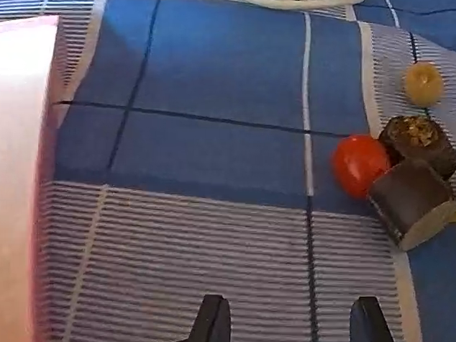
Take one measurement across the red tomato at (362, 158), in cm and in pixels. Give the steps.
True size ≈ 2.8 cm
Opposite edges: (339, 185), (378, 140)
Apparent size = √((378 − 339)² + (185 − 140)²) = 60 px
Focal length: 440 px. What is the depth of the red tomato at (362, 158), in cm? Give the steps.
Depth = focal length × true size ÷ apparent size = 440 × 2.8 ÷ 60 = 20.5 cm
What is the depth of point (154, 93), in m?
0.23
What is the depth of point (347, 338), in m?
0.16
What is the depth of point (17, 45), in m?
0.21
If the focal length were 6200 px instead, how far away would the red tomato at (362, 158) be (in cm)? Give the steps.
Depth = focal length × true size ÷ apparent size = 6200 × 2.8 ÷ 60 = 289.3 cm
